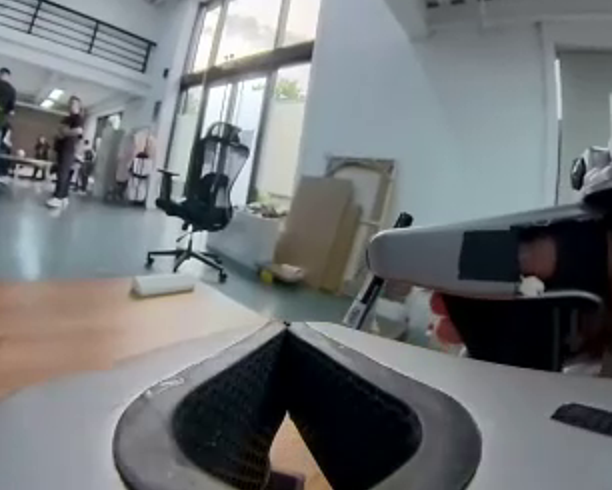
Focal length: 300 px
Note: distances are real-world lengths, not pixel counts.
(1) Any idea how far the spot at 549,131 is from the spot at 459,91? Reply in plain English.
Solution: That's roughly 81 centimetres.
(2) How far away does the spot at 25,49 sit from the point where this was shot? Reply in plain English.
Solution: Approximately 323 centimetres.
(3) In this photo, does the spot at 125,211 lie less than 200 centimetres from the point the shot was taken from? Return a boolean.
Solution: False
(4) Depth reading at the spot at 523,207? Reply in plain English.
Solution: Roughly 208 centimetres from the viewpoint.
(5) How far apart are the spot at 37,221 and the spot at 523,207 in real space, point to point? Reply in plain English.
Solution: That's roughly 449 centimetres.
